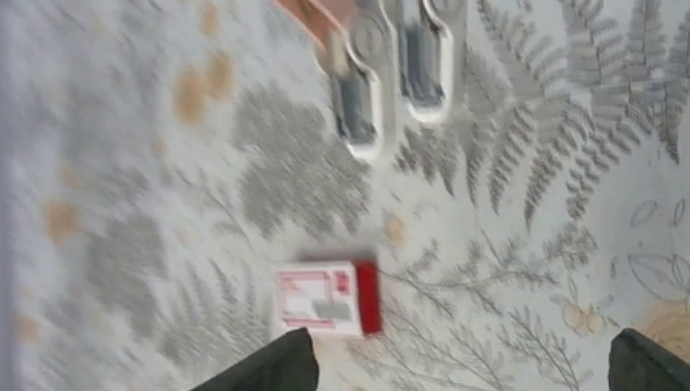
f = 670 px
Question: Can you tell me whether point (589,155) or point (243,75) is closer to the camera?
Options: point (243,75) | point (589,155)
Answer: point (589,155)

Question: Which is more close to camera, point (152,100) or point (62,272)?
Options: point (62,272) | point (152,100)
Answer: point (152,100)

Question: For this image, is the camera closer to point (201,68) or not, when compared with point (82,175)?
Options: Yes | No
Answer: Yes

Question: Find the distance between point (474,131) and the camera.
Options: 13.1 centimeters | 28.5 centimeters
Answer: 28.5 centimeters

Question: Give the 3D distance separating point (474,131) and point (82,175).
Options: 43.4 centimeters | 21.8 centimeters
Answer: 43.4 centimeters

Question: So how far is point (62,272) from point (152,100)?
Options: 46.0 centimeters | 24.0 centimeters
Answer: 24.0 centimeters

